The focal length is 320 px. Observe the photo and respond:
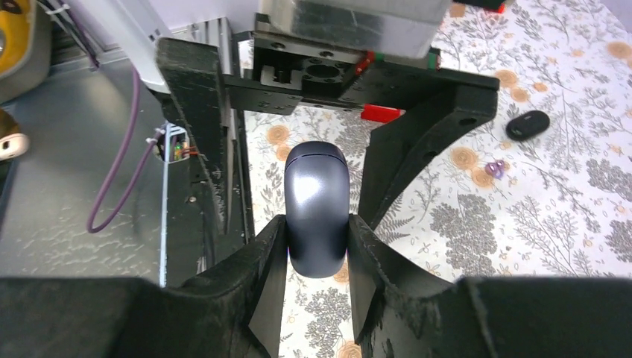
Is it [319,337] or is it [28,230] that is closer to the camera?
[319,337]

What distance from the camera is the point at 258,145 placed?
1.810ft

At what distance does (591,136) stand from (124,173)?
761 mm

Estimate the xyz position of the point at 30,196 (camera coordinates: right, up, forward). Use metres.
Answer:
(-0.506, -0.024, 0.560)

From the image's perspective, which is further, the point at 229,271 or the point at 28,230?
the point at 28,230

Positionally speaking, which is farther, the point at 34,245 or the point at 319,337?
the point at 34,245

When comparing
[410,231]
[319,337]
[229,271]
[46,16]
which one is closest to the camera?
[229,271]

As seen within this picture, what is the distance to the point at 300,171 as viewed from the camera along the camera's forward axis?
0.126 m

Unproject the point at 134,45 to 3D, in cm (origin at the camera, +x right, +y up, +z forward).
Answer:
(-21.5, 16.0, 37.1)

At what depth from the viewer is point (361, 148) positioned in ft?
1.723

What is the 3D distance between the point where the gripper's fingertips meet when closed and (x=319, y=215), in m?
0.026

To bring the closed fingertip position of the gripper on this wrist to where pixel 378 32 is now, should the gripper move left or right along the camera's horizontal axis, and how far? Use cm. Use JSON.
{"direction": "right", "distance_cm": 1.7}

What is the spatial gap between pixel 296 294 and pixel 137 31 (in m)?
0.373

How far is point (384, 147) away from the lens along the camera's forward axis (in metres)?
0.194

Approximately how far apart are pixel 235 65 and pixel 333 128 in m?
0.267

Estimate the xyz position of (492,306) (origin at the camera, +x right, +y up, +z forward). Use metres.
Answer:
(0.017, -0.012, 0.031)

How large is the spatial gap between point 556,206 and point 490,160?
0.107 m

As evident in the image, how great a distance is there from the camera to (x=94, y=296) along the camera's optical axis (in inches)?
1.27

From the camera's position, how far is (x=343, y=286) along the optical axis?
433mm

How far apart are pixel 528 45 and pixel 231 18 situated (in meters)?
0.608

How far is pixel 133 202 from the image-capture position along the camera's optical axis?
20.82 inches

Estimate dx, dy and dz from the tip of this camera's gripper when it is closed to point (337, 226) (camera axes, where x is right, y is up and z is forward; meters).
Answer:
(0.008, 0.001, -0.022)

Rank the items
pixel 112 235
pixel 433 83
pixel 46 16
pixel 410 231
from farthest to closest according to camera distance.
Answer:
pixel 46 16
pixel 112 235
pixel 410 231
pixel 433 83

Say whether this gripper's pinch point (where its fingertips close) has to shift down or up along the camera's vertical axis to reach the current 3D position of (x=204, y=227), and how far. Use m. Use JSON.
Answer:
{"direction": "down", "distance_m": 0.051}

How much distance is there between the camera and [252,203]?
1.653 feet

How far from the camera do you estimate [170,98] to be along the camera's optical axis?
17.33 inches

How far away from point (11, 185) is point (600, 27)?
110.1cm
